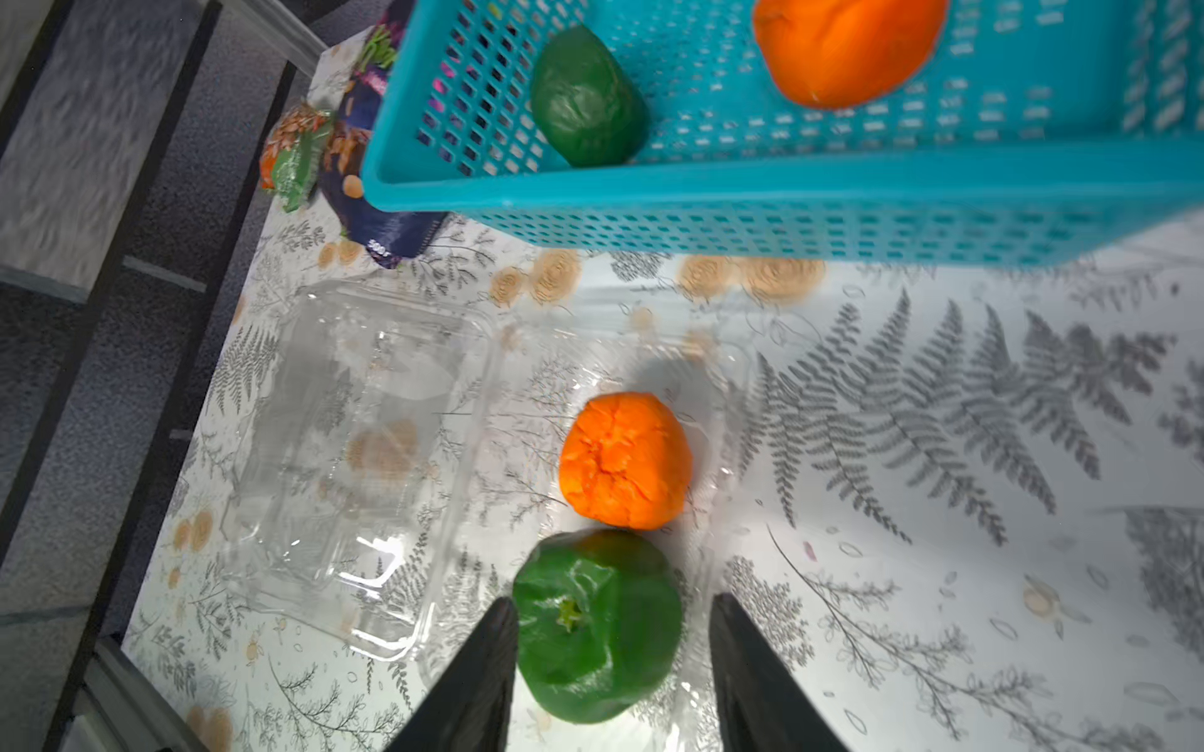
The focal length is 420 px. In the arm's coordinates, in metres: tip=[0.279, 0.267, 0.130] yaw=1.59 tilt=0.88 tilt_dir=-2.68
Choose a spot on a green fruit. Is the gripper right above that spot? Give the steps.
Green fruit: pixel (595, 624)
Going straight down, the gripper lands at: (727, 570)
Gap right in the image ≈ -0.039 m
Gap up in the image ≈ -0.015 m
Image right, in the arm's axes = (cos(yaw), sin(yaw)) = (cos(1.59), sin(1.59)) = (-0.019, 1.000)
Image up, in the arm's axes = (-sin(yaw), cos(yaw)) = (-1.000, -0.019)
Move = gap right · image right + gap up · image up = -0.039 · (-0.019, 1.000) + (-0.015) · (-1.000, -0.019) = (0.016, -0.039) m
New position = tip + move = (0.279, 0.267) + (0.016, -0.039) = (0.295, 0.228) m
Distance to move = √(0.016² + (-0.039)²) = 0.042 m
Lined up (within 0.02 m)? 0.042 ≥ 0.02, so no
